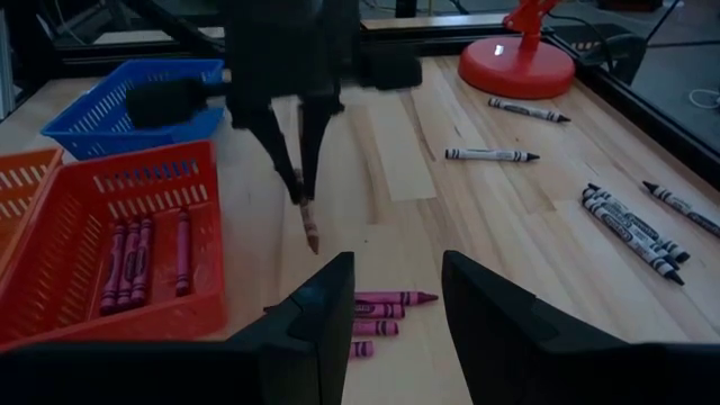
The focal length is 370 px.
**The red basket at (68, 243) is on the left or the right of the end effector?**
left

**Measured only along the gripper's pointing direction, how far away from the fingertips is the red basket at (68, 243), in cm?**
12.4

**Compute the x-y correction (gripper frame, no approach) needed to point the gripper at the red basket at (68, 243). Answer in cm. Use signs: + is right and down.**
(-21.2, 5.5)

